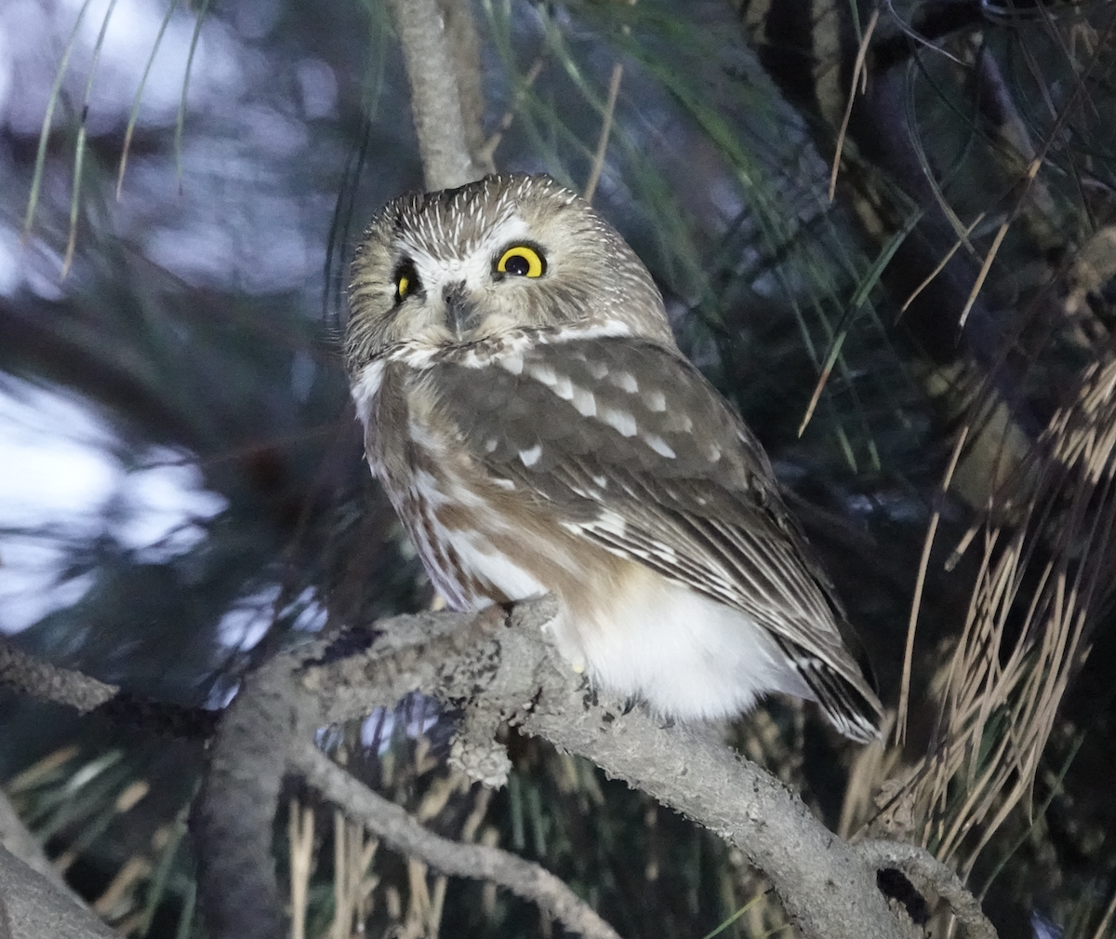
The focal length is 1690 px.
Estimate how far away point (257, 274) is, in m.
0.50
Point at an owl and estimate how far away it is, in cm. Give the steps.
Pixel: (582, 457)
Opposite edges: (381, 211), (855, 738)
Span in pixels = √((855 - 381)² + (738 - 211)²) = 709 px
Actual span ≈ 17.3 cm
Distance from the camera = focal length · actual span / span in pixels = 1690 · 17.3 / 709 = 41.2 cm
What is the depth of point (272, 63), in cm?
49.0
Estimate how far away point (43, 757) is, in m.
0.43
